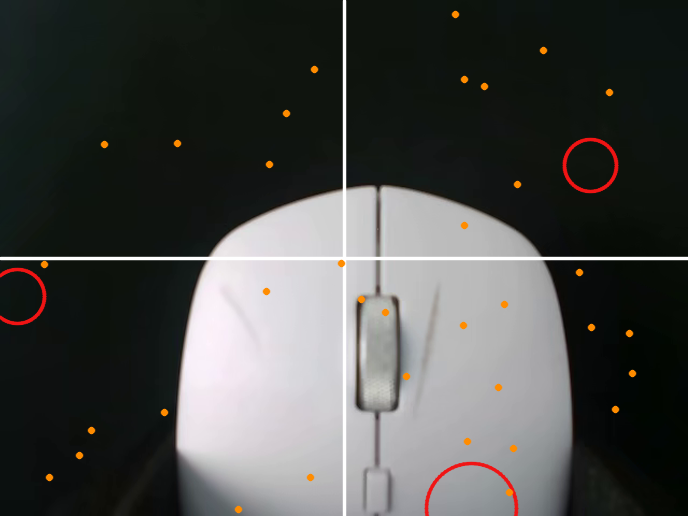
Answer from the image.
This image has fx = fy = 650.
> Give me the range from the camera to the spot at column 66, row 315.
17 cm
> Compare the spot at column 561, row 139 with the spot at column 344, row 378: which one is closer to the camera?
the spot at column 344, row 378
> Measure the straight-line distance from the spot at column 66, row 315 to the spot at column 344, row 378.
10 cm
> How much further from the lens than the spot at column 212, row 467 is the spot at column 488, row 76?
4 cm
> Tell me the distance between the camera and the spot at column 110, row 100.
16 cm
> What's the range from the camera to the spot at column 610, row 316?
15 cm
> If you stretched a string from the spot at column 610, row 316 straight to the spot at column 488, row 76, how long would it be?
6 cm
